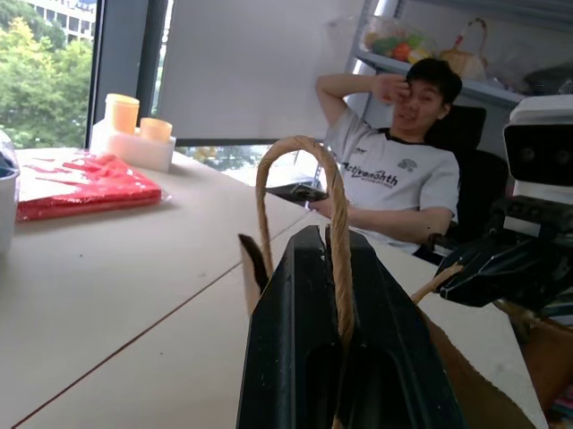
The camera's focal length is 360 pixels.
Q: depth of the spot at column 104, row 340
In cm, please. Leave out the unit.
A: 29.7
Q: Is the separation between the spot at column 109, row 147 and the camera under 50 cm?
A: Nope
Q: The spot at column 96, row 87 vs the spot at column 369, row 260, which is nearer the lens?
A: spot at column 369, row 260
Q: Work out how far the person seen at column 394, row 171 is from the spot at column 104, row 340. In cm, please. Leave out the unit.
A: 88.8
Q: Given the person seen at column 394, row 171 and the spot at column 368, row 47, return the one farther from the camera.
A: spot at column 368, row 47
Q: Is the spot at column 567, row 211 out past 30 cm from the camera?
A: Nope
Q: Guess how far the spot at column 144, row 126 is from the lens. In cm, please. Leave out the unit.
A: 69.0
